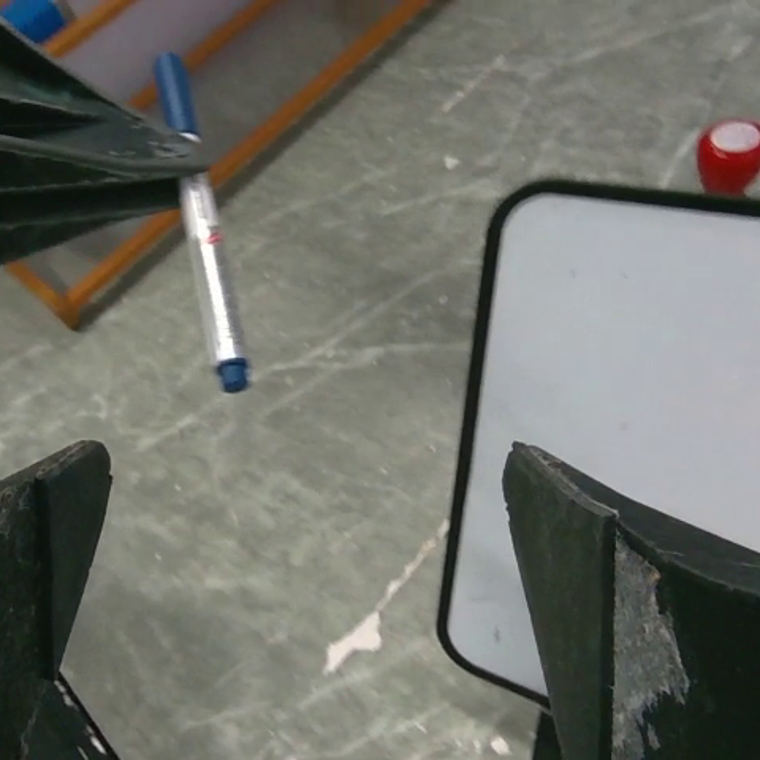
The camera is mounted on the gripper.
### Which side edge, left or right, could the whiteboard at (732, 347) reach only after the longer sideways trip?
left

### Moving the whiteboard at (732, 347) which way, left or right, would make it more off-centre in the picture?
right

